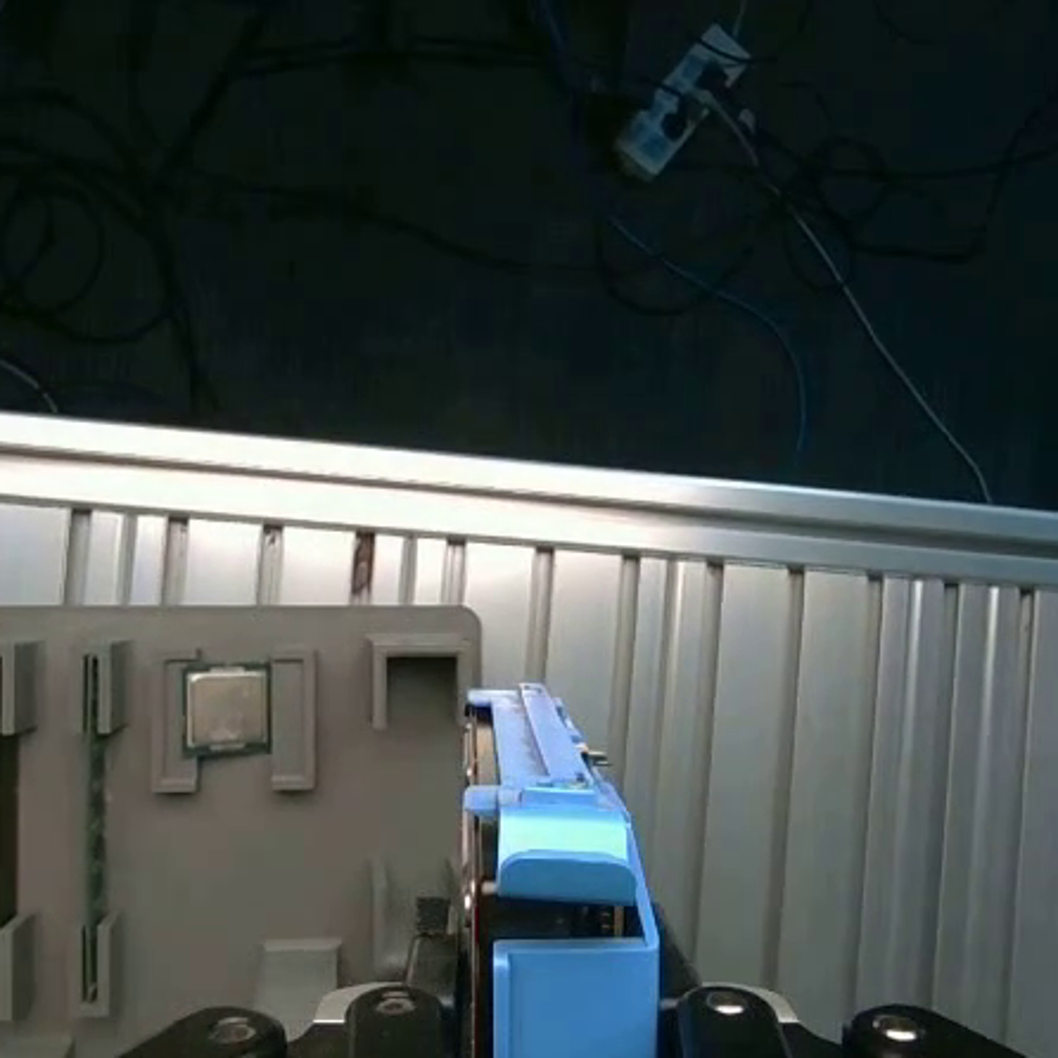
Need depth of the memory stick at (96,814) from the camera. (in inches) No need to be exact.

About 15 in from the camera.

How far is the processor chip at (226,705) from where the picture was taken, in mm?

Roughly 386 mm from the viewpoint.

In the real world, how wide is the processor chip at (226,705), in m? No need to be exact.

Around 0.03 m across.

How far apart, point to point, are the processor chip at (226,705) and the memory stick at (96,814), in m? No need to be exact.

That's roughly 0.07 m.

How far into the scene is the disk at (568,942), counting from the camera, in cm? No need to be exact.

It's 12 cm away.

